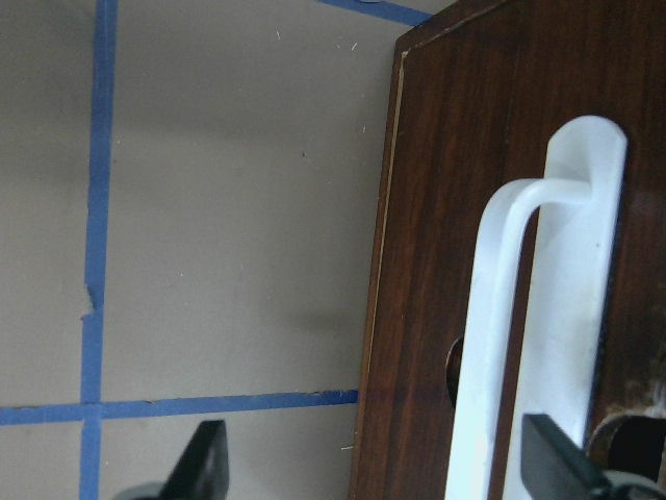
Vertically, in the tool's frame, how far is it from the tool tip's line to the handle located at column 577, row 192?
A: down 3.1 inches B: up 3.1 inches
B
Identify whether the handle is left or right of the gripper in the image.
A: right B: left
A
